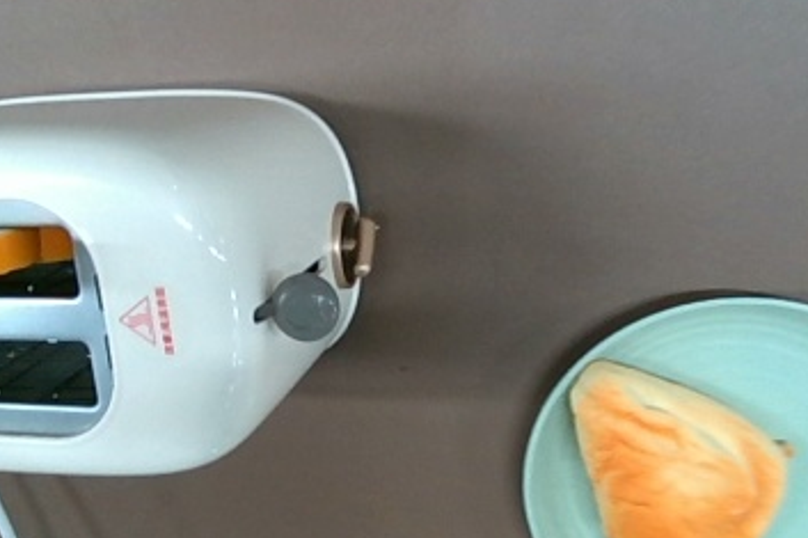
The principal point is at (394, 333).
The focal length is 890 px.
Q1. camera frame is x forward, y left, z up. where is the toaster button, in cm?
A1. (30.5, 2.9, 1.0)

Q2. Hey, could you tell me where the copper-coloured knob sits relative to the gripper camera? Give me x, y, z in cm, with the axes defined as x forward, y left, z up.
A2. (40.4, 1.8, 4.2)

